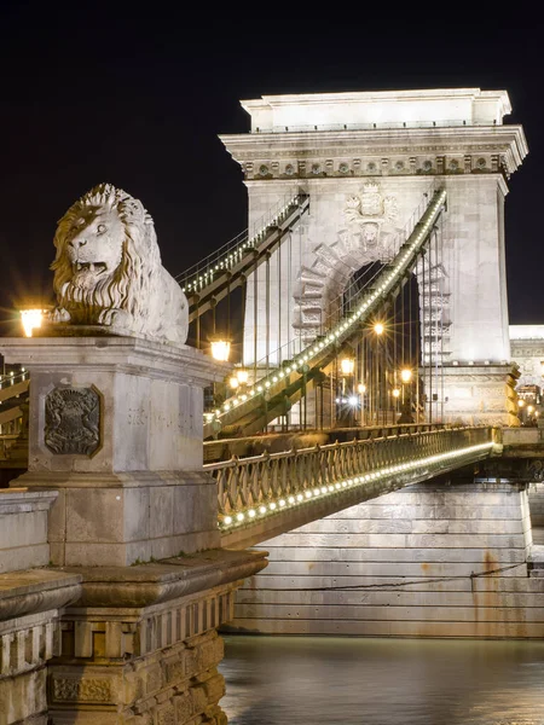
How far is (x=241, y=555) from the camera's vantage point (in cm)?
1319

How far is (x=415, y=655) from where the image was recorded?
131 ft

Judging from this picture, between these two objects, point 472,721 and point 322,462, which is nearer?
point 322,462

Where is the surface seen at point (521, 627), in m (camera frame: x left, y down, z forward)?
(-6.94, 7.38, 43.12)

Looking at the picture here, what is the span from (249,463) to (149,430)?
744 cm

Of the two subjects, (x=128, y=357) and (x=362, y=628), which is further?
(x=362, y=628)

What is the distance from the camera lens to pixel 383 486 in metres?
29.8

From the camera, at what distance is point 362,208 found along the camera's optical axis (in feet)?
197

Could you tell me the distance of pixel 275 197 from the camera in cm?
6084

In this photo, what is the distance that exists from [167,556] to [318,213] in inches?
1928

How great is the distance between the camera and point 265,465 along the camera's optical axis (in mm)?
20641

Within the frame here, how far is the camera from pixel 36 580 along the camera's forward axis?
10219mm

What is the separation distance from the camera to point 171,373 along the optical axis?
12430 mm

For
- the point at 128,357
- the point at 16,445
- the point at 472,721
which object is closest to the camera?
the point at 128,357

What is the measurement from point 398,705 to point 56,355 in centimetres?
2366

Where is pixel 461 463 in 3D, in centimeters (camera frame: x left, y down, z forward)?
(-504, 269, 4131)

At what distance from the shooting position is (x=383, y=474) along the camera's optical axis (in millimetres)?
29641

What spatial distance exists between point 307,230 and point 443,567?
66.1 feet

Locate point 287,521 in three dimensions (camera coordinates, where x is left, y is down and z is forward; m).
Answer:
(-0.21, 2.19, 21.41)

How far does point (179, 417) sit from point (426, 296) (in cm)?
4703

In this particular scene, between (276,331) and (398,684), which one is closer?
(398,684)

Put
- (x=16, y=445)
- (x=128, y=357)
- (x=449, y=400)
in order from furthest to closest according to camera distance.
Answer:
(x=449, y=400) > (x=16, y=445) > (x=128, y=357)

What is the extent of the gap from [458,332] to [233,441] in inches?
1347
